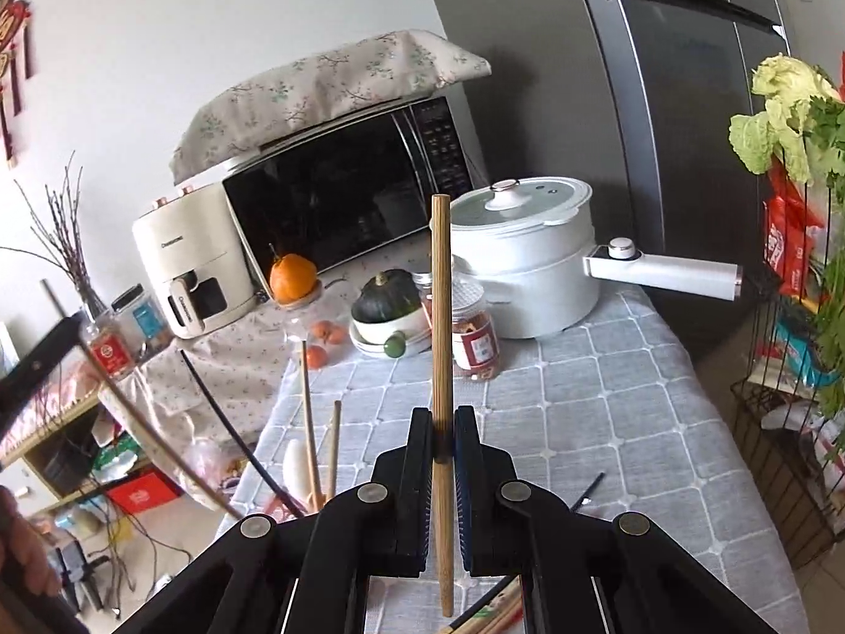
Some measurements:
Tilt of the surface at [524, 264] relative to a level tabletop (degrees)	89°
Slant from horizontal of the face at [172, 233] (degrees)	84°
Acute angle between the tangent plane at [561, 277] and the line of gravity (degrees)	3°
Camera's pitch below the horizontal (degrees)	28°
